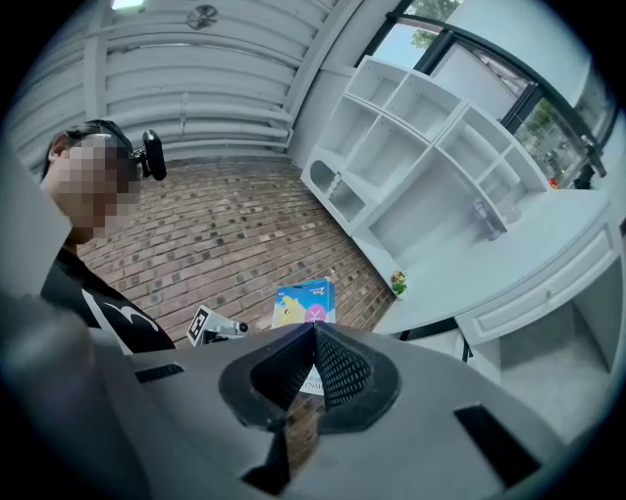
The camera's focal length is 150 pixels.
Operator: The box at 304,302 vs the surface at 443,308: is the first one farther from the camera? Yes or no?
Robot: No.
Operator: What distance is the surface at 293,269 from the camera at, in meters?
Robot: 0.821 meters.
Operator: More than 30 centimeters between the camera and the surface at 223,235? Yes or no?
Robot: Yes.
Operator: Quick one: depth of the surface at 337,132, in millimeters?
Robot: 925 millimeters.
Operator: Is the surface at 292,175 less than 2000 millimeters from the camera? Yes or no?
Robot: Yes.
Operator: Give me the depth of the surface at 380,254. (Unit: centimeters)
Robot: 100.1 centimeters.
